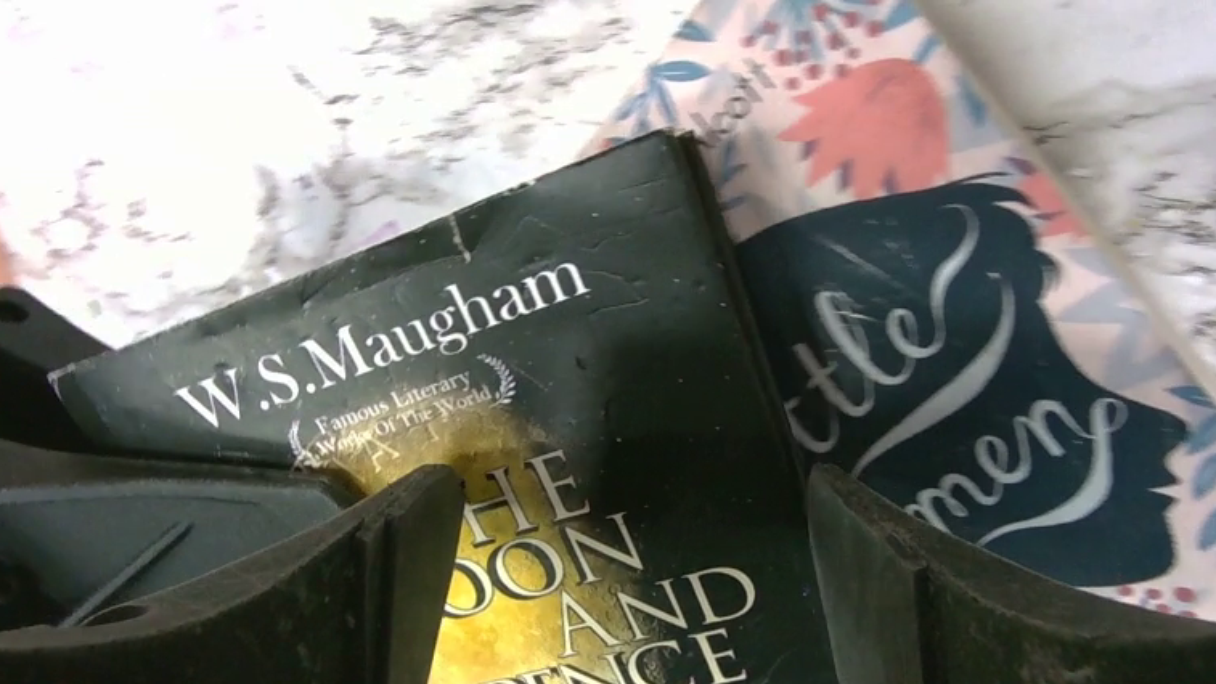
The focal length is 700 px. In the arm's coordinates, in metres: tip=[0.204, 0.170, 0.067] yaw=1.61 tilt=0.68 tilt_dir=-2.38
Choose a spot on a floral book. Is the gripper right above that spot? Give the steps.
Floral book: pixel (983, 381)
Where the gripper would land: (630, 478)
Error right in the picture ≈ 0.064 m
Error up in the picture ≈ 0.024 m
Picture right, in the arm's axes = (cos(yaw), sin(yaw)) = (cos(1.61), sin(1.61)) = (-0.039, 0.999)
Picture up, in the arm's axes = (-sin(yaw), cos(yaw)) = (-0.999, -0.039)
Move = error right × picture right + error up × picture up = 0.064 × (-0.039, 0.999) + 0.024 × (-0.999, -0.039) = (-0.026, 0.063) m
Target = tip + move = (0.204, 0.170) + (-0.026, 0.063) = (0.178, 0.233) m
Distance to move = √((-0.026)² + 0.063²) = 0.068 m
Lined up (within 0.02 m)? 0.068 ≥ 0.02, so no
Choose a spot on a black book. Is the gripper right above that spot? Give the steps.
Black book: pixel (524, 346)
Where the gripper would land: (630, 478)
Error right in the picture ≈ -0.020 m
Error up in the picture ≈ 0.029 m
Picture right, in the arm's axes = (cos(yaw), sin(yaw)) = (cos(1.61), sin(1.61)) = (-0.039, 0.999)
Picture up, in the arm's axes = (-sin(yaw), cos(yaw)) = (-0.999, -0.039)
Move = error right × picture right + error up × picture up = -0.020 × (-0.039, 0.999) + 0.029 × (-0.999, -0.039) = (-0.028, -0.021) m
Target = tip + move = (0.204, 0.170) + (-0.028, -0.021) = (0.176, 0.149) m
Distance to move = √((-0.028)² + (-0.021)²) = 0.035 m
Lined up (within 0.02 m)? 0.035 ≥ 0.02, so no
